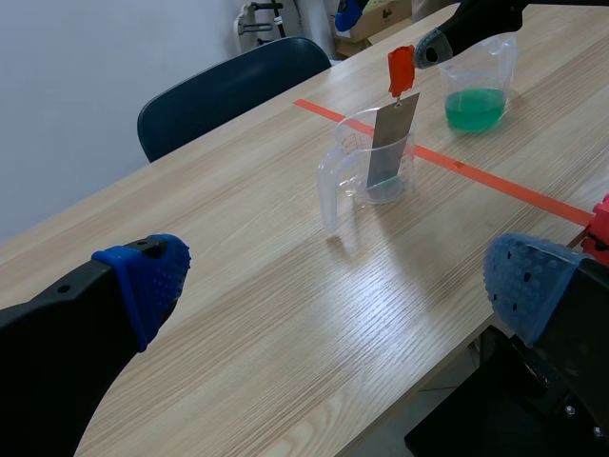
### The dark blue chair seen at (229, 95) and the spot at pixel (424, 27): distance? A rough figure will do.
roughly 47 centimeters

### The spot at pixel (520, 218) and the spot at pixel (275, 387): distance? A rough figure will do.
roughly 29 centimeters

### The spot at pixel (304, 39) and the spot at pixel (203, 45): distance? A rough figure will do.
roughly 109 centimeters

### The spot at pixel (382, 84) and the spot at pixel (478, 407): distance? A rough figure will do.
roughly 55 centimeters

